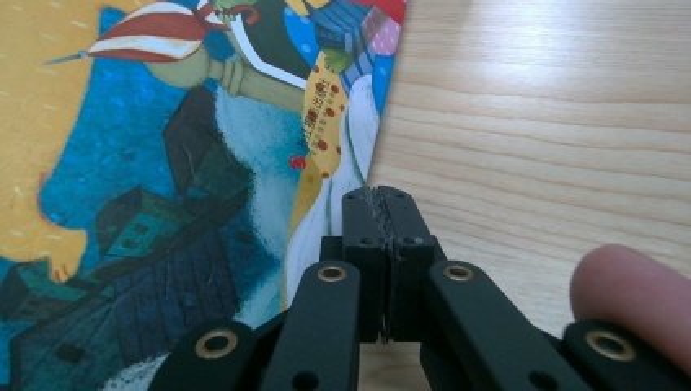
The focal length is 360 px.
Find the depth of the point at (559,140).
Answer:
~0.123 m
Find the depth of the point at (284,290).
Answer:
~0.089 m
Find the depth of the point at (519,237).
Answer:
~0.108 m
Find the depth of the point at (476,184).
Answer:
~0.119 m
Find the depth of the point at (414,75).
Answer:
~0.152 m
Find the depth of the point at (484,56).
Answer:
~0.151 m
